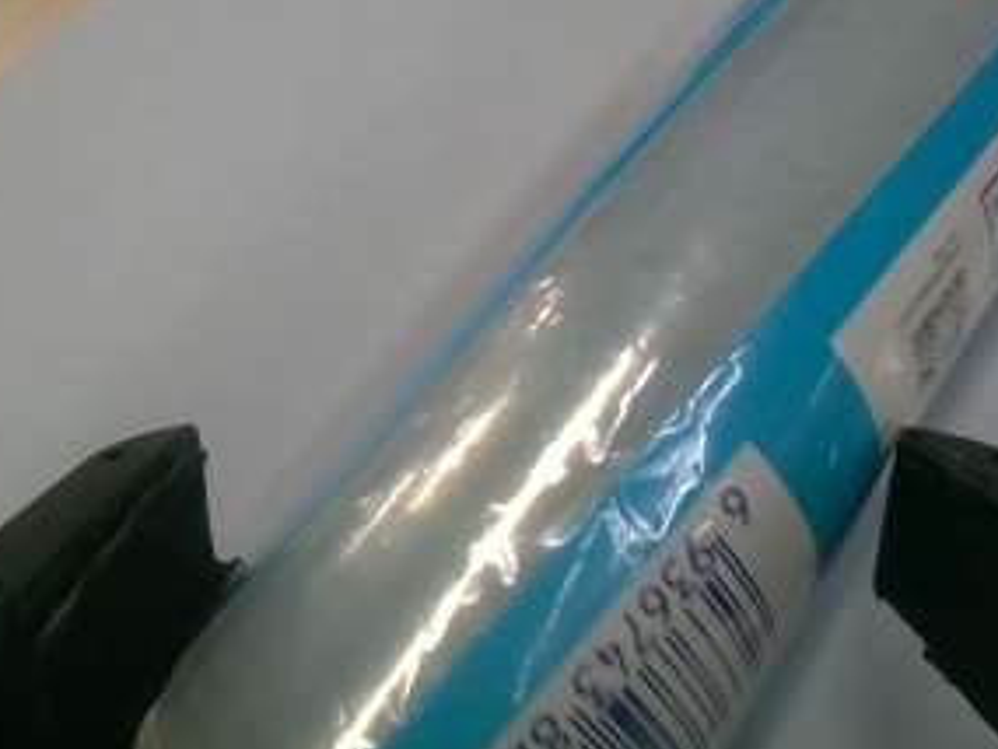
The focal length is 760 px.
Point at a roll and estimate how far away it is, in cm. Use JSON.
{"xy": [632, 428], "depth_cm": 7.0}
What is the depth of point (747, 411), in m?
0.071
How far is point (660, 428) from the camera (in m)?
0.070
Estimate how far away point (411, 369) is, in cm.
15.3
